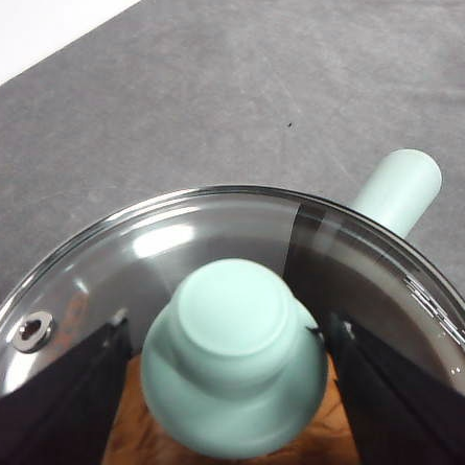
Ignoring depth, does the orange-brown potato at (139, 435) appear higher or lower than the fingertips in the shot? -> lower
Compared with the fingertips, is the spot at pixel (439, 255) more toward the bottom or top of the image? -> top
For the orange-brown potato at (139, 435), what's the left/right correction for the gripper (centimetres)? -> left 2.6 cm
